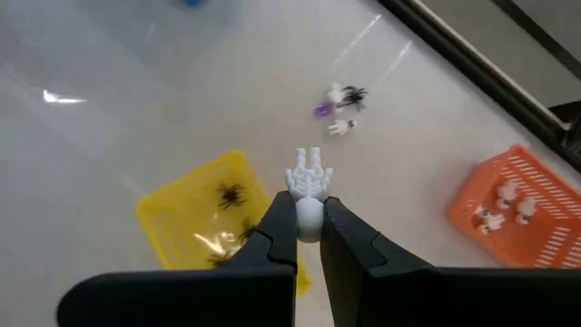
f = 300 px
Input: distance from camera to the orange basket at (x=508, y=213) (meters)? Leave out the unit.
Output: 0.364
Input: In this image, which is closer: the spot at pixel (x=545, y=55) or the spot at pixel (x=239, y=38)?
Output: spot at pixel (x=239, y=38)
Input: The spot at pixel (x=69, y=304) — depth (meters)? Leave out the unit.
Output: 0.034
